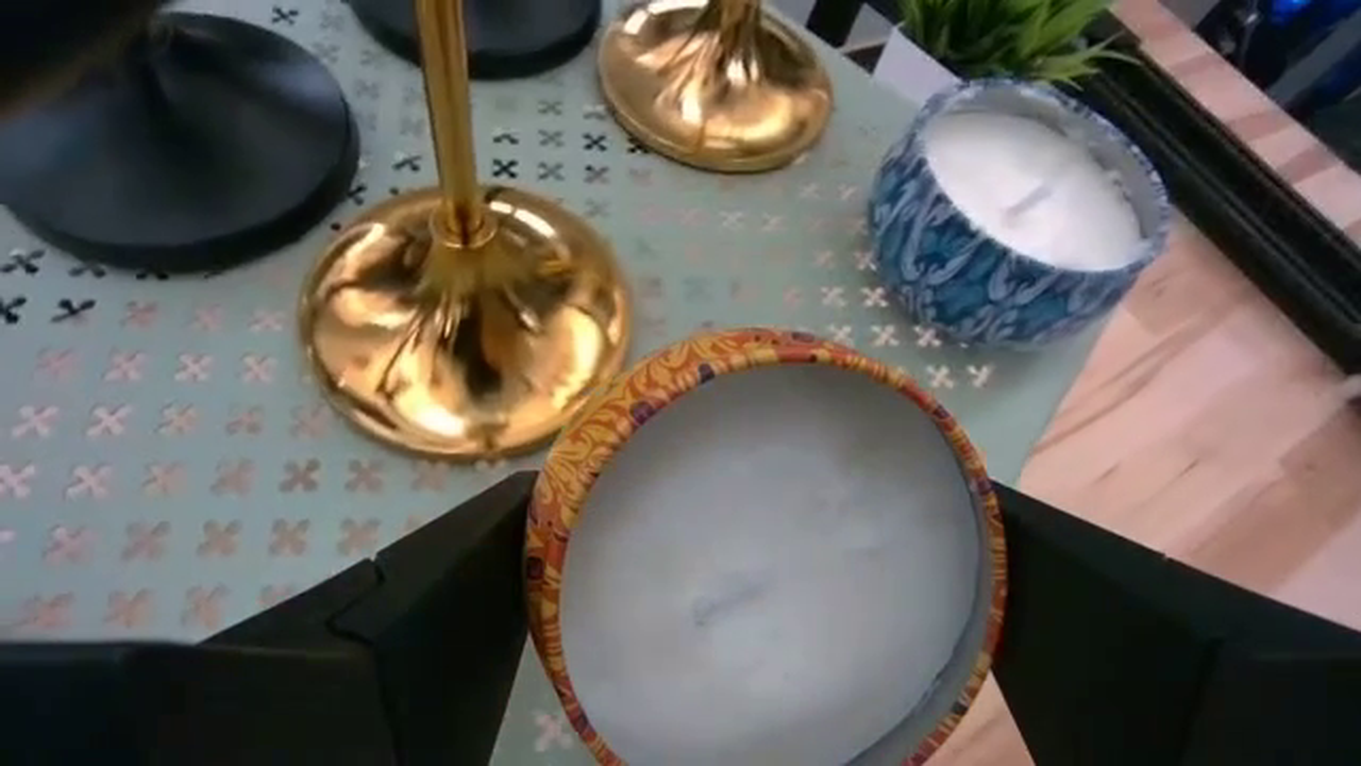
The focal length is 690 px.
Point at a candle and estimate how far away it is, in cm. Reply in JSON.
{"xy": [760, 541], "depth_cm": 8.9}
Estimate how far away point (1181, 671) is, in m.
0.06
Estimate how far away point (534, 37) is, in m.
0.19
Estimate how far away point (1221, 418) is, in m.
0.40
